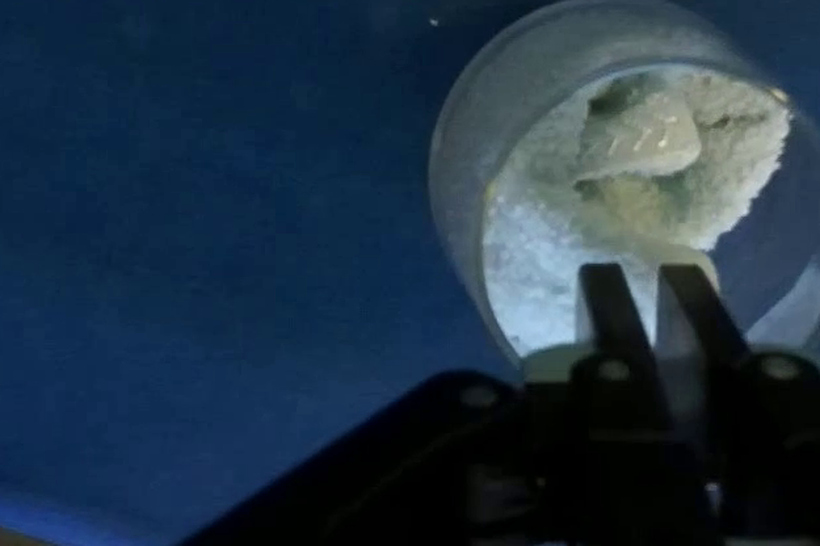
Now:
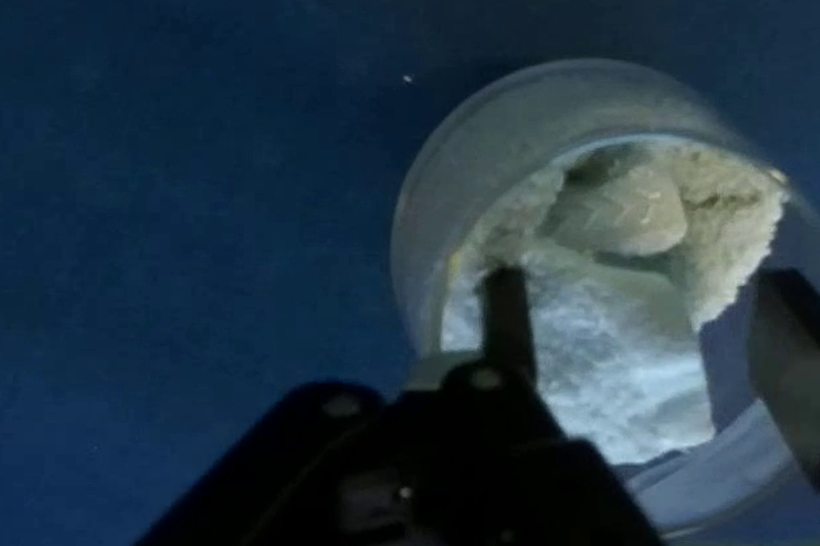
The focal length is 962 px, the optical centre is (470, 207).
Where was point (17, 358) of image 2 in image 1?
[92, 299]
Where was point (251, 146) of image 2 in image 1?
[292, 92]
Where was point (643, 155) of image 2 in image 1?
[658, 83]
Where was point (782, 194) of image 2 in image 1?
[788, 113]
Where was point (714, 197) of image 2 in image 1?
[725, 118]
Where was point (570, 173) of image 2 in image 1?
[592, 102]
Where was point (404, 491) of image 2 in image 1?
on the gripper
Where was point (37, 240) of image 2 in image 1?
[103, 190]
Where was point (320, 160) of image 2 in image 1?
[357, 103]
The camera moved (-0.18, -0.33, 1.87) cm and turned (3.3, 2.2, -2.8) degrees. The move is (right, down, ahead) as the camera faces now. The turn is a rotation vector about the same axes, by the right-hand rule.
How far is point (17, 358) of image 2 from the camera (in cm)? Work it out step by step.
Same point in image 1: (92, 299)
Lens distortion: small
With the camera's turn undone = (92, 299) rotated by (-3.3, -2.2, 2.8) degrees = (40, 337)
Shift in x = 40 - 17 = 23 px
Pixels from centre = 40 - 470 = -430 px
Depth = (focal length * move right - pixels from centre * move ahead) / shift = (962 * (-0.18) - (-430) * 1.87) / 23 = (-173.16 - (-804.1)) / 23 = 630.94 / 23 = 27.4 cm
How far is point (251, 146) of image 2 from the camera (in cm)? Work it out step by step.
Same point in image 1: (292, 92)
Lens distortion: small
With the camera's turn undone = (292, 92) rotated by (-3.3, -2.2, 2.8) degrees = (259, 138)
Shift in x = 259 - 251 = 8 px, too small to triangulate
Estimated depth ~ 25.6 cm
